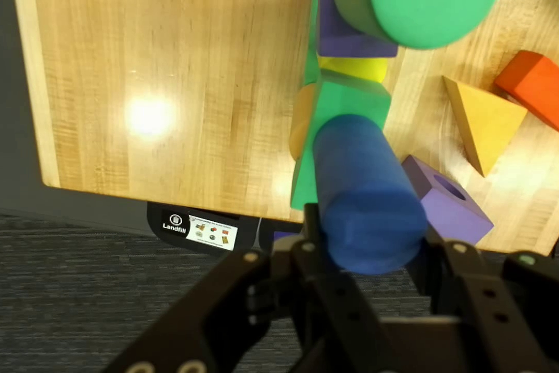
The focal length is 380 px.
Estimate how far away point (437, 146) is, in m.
0.399
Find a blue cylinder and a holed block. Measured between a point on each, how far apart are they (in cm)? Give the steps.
Blue cylinder: at (374, 223), depth ≈ 13.4 cm
Holed block: at (457, 218), depth ≈ 34.7 cm
Gap in the image plane ≈ 12.2 cm
Depth gap = 34.7 - 13.4 = 21.3 cm
Total distance = sqrt(gap in the image plane^2 + depth gap^2) = sqrt(12.2^2 + 21.3^2) = 24.5 cm
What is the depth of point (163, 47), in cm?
36.6
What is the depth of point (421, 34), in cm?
10.6
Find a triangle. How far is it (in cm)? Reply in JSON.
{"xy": [489, 117], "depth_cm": 34.4}
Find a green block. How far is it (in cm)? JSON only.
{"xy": [349, 95], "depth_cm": 19.0}
